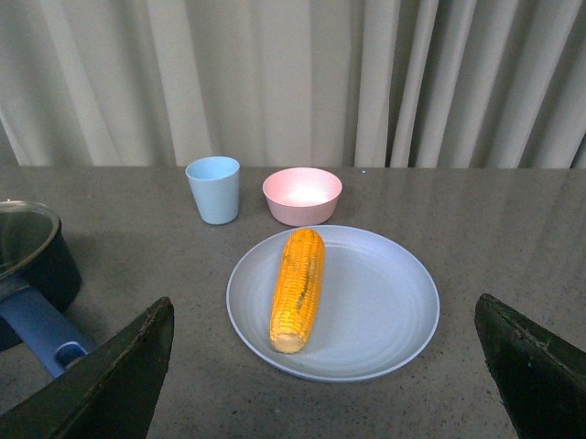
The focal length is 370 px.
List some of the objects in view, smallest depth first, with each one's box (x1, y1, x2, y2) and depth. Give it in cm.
1. yellow corn cob: [269, 229, 325, 353]; 37.1 cm
2. black pot: [0, 201, 94, 376]; 37.1 cm
3. white plate: [226, 225, 440, 382]; 40.3 cm
4. light blue cup: [185, 156, 240, 225]; 50.1 cm
5. pink bowl: [263, 167, 342, 227]; 60.9 cm
6. white curtain: [0, 0, 586, 168]; 63.0 cm

